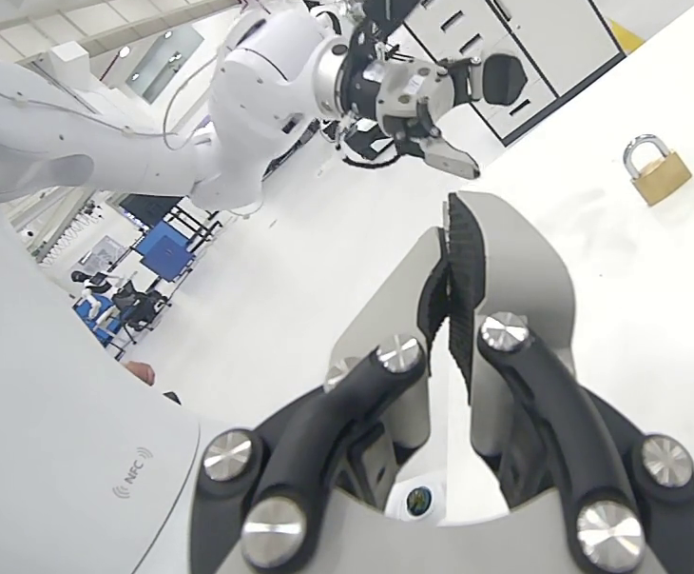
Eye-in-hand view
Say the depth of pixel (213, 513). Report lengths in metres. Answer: 0.073
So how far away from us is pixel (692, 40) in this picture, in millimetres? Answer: 440
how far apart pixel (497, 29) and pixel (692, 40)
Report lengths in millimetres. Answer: 1720
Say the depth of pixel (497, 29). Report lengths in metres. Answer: 1.882
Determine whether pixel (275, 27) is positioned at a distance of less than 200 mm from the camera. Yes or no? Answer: no
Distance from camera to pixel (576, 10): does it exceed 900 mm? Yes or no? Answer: yes
